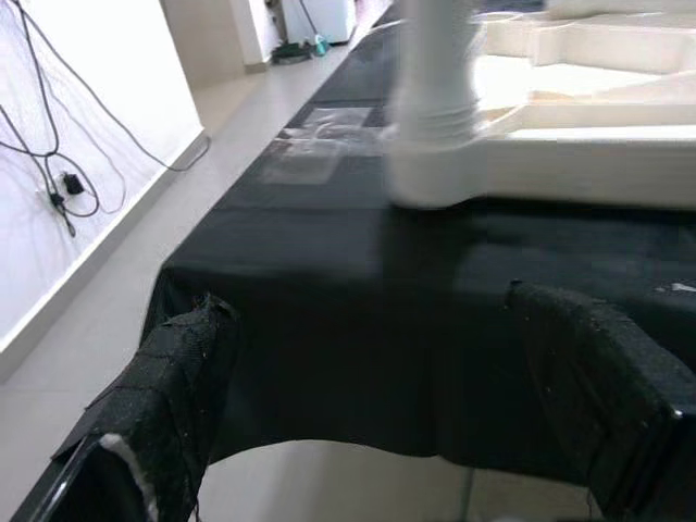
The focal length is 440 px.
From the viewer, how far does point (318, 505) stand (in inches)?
31.18

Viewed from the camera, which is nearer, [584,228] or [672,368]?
[672,368]

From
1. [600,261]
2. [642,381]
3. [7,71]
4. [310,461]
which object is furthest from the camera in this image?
[7,71]

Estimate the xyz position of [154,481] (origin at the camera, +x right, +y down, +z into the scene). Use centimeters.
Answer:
(-2.9, 3.1, 6.4)

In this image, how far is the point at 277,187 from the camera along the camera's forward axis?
324mm

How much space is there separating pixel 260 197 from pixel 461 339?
17.6cm

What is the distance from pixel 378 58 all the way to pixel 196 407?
1.962 ft

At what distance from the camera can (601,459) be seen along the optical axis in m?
0.072

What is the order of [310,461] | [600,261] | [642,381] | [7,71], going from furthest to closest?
[7,71] → [310,461] → [600,261] → [642,381]

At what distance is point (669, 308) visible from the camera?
0.193 meters

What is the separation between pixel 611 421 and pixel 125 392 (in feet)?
0.245

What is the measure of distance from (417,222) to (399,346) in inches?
3.12

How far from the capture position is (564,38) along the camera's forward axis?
0.408 m

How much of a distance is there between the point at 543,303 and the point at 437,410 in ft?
0.563

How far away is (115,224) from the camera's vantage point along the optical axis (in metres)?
1.475

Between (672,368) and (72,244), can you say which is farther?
(72,244)

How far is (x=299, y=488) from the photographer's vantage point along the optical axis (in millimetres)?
815

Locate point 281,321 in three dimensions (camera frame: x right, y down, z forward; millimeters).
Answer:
(-40, 30, 244)

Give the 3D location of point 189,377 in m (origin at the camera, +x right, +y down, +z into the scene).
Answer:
(-0.027, 0.019, 0.074)

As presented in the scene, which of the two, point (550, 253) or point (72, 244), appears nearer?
point (550, 253)

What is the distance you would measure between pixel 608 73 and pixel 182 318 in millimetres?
436

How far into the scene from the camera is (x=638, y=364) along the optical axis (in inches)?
2.57

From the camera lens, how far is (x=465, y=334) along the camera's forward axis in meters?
0.217
